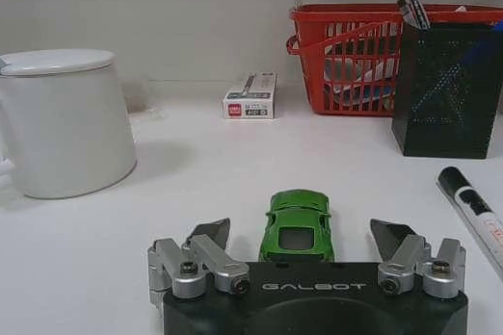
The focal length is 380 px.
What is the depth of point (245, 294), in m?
0.118
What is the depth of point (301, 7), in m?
0.512
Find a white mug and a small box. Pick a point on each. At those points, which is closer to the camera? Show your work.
White mug: at (63, 122), depth ≈ 25.5 cm
Small box: at (251, 95), depth ≈ 44.2 cm
Comparison: 25.5 < 44.2
Closer to the camera: white mug
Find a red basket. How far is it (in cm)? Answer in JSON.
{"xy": [361, 53], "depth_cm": 39.5}
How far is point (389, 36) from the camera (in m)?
0.382
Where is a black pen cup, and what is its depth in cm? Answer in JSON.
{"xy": [450, 88], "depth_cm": 30.6}
